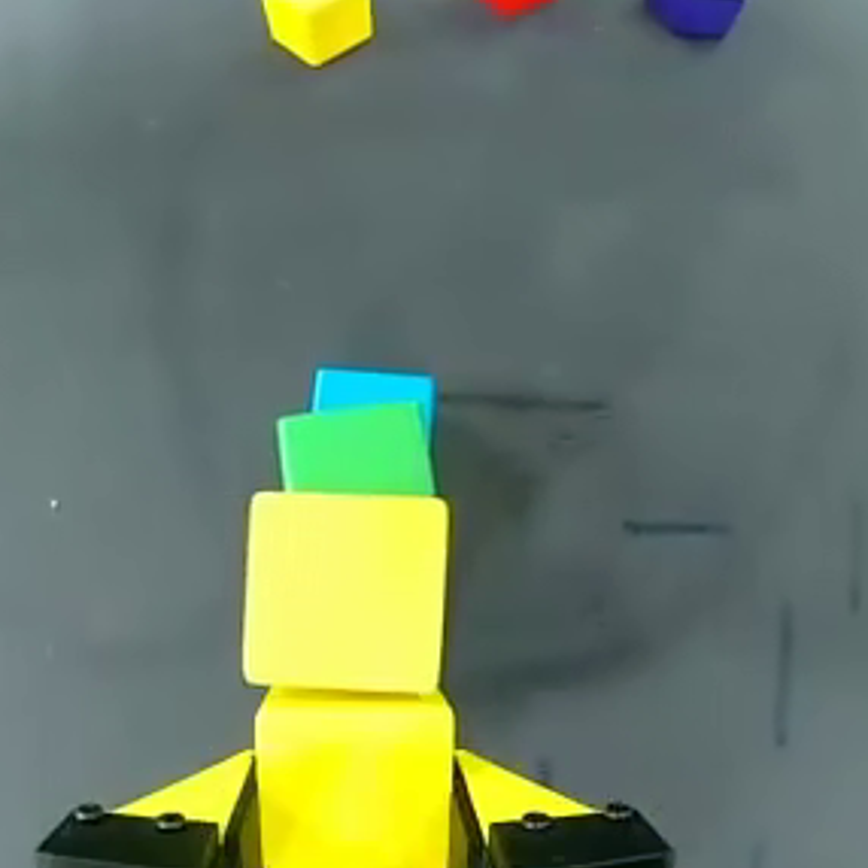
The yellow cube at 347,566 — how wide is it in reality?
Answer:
approx. 3.0cm
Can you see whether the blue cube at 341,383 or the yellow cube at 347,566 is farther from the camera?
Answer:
the blue cube
